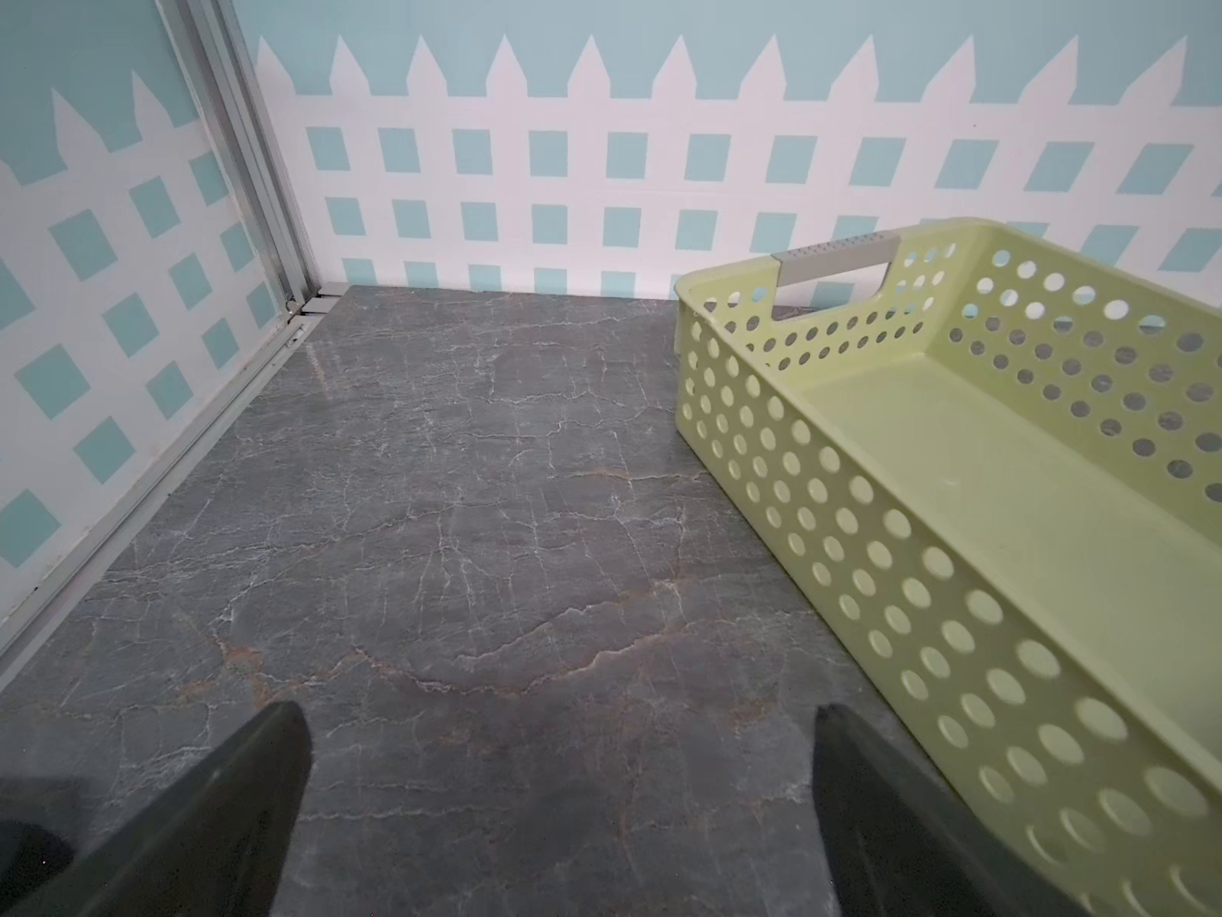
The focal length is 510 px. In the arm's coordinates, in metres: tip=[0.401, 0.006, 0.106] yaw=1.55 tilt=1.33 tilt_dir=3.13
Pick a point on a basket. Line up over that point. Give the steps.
Basket: pixel (990, 447)
Going straight down, the gripper lands at: (554, 877)
Error right in the picture ≈ 0.239 m
Error up in the picture ≈ 0.171 m
Picture right, in the arm's axes = (cos(yaw), sin(yaw)) = (cos(1.55), sin(1.55)) = (0.021, 1.000)
Picture up, in the arm's axes = (-sin(yaw), cos(yaw)) = (-1.000, 0.021)
Move = error right × picture right + error up × picture up = 0.239 × (0.021, 1.000) + 0.171 × (-1.000, 0.021) = (-0.166, 0.243) m
Target = tip + move = (0.401, 0.006) + (-0.166, 0.243) = (0.235, 0.249) m
Distance to move = √((-0.166)² + 0.243²) = 0.294 m
Lined up before moving (within 0.02 m)? 0.294 ≥ 0.02, so no
